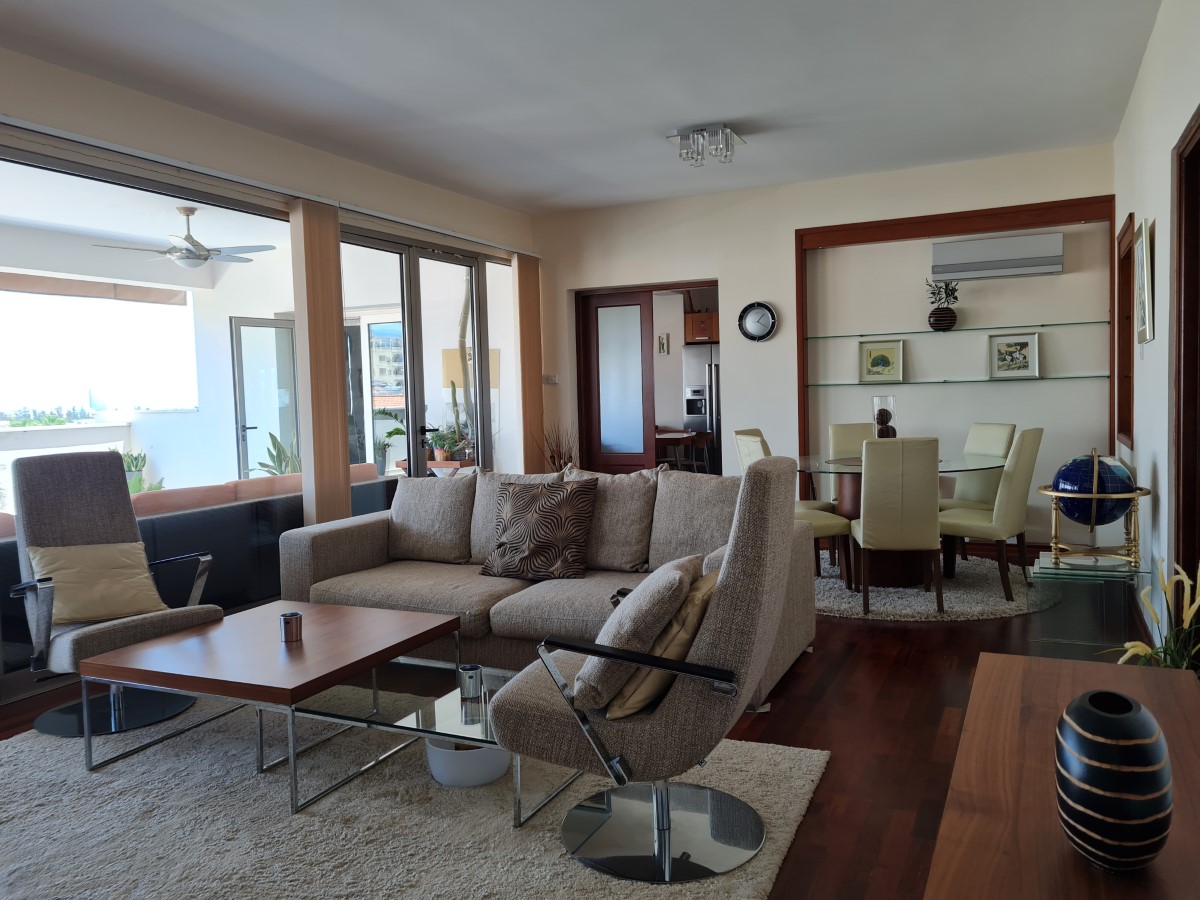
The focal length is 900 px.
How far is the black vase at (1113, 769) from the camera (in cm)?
132.9
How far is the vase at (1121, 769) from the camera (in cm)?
132.9
